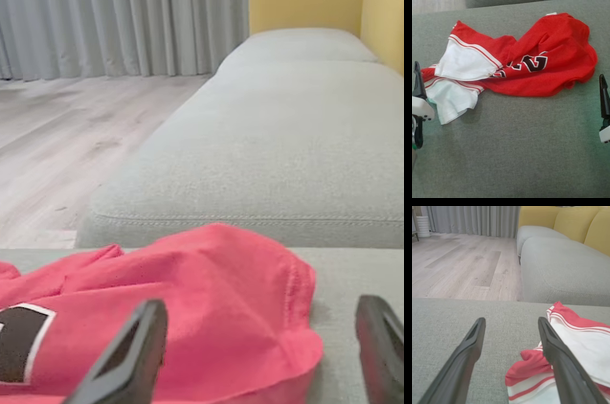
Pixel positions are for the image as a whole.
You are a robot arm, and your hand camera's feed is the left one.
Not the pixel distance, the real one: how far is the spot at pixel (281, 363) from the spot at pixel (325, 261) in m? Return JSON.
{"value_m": 0.15}
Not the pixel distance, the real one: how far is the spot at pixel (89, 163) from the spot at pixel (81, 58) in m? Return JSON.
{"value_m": 2.19}
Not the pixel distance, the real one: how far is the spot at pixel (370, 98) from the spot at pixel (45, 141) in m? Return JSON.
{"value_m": 1.68}
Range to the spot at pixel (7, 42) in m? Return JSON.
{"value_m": 3.88}
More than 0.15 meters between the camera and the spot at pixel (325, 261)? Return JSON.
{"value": true}
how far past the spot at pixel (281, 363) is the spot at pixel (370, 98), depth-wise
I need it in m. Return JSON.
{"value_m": 0.69}
